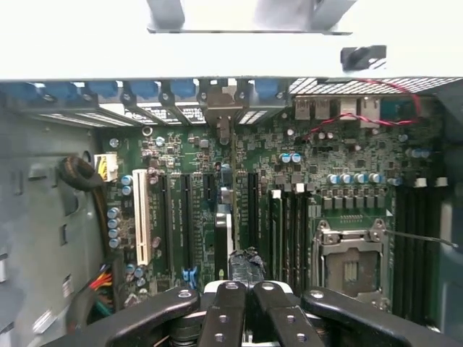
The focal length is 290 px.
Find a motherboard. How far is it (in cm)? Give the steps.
Position in the image: (298, 191)
Opposite edges: (107, 191), (396, 207)
Apparent size = √((396 − 107)² + (207 − 191)²) = 289 px
True size ≈ 27.5 cm
Depth = focal length × true size / apparent size = 290 × 27.5 / 289 = 27.6 cm
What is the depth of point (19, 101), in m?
0.148
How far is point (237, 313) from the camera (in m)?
0.089
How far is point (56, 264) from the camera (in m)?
0.195
